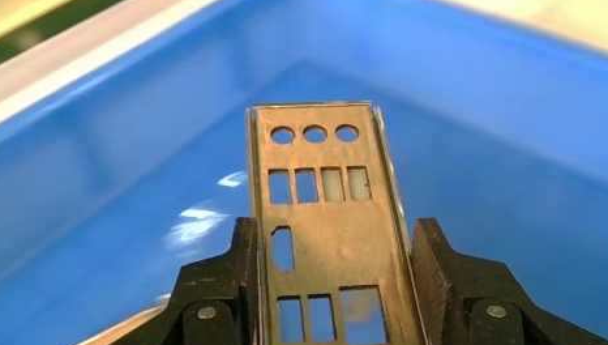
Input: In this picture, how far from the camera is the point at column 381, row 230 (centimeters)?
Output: roughly 17.1 cm
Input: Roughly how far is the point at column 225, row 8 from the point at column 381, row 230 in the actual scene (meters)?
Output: roughly 0.260 m
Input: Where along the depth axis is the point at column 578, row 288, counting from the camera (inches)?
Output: roughly 11.6 in
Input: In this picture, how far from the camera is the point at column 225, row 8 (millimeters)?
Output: roughly 386 mm
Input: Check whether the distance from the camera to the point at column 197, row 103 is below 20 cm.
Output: no
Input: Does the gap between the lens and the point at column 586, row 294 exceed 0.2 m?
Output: yes
